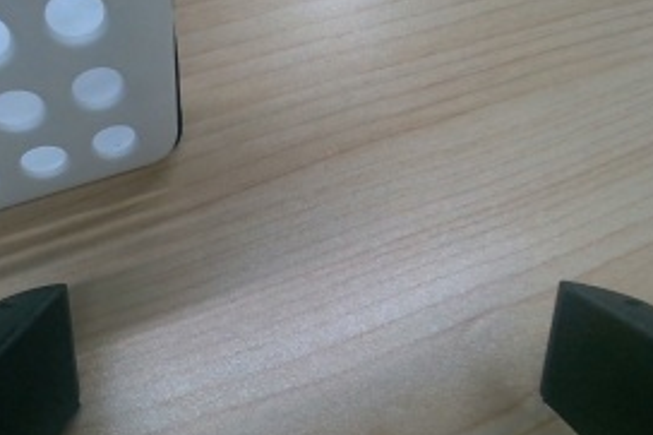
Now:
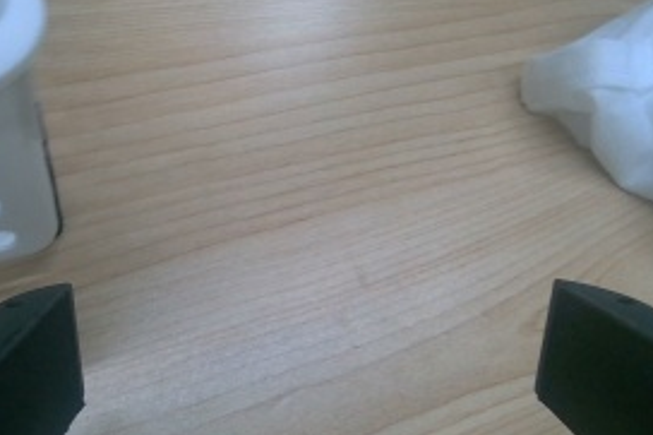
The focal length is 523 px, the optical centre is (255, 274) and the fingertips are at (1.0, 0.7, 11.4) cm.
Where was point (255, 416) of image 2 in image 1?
[444, 345]
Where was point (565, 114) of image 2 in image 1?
out of view
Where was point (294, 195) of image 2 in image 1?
[448, 86]
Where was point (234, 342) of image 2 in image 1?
[403, 257]
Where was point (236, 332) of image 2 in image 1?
[404, 246]
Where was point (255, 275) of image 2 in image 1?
[417, 178]
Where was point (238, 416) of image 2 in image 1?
[423, 345]
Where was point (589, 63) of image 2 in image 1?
out of view
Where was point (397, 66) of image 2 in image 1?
out of view
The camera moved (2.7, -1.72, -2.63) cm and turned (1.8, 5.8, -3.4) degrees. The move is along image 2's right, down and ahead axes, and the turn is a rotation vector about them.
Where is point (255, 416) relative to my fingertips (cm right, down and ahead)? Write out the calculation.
Same point in image 1: (444, 345)
Lens distortion: small
Without the rotation = (444, 345) rotated by (-1.8, -5.8, 3.4) degrees = (382, 369)
Disparity in x = 382 − 255 = 127 px
Pixels from centre = 382 − 255 = 127 px
Depth = (focal length × move right − pixels from centre × move ahead) / disparity = (523 × 2.7 − 127 × (-2.63)) / 127 = (1412.1 − (-334.01)) / 127 = 1746.11 / 127 = 13.7 cm
Right of the camera = (x − centre x) × depth / focal length = (255 − 255) × 13.7 / 523 = 0.0 cm
Down from the camera = (y − centre y) × depth / focal length = (416 − 274) × 13.7 / 523 = 3.7 cm
Offset = (right, down, depth) − fingertips = (0.0, 3.7, 13.7) − (1.0, 0.7, 11.4) = (-1.0, 3.0, 2.3) cm
Between the fingers? no
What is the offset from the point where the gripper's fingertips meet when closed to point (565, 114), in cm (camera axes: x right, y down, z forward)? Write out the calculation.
Same point in image 1: out of view, so can't triangulate
Depth ≈ 19.4 cm
Right of the camera = (x − centre x) × depth / focal length = (565 − 255) × 19.4 / 523 = 11.5 cm
Down from the camera = (y − centre y) × depth / focal length = (114 − 274) × 19.4 / 523 = -5.9 cm
Offset = (right, down, depth) − fingertips = (11.5, -5.9, 19.4) − (1.0, 0.7, 11.4) = (10.5, -6.6, 8.0) cm
Between the fingers? no
